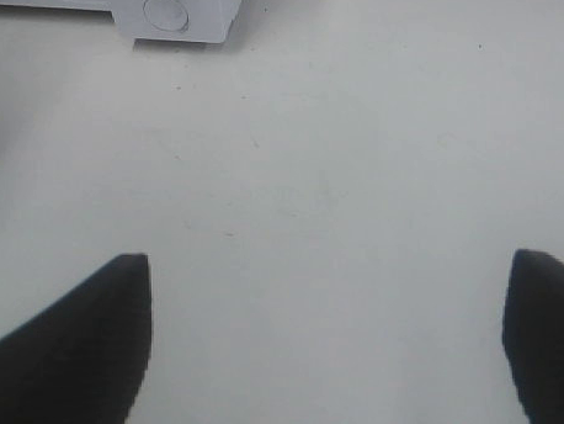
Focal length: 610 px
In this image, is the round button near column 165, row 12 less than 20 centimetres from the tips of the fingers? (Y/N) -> N.
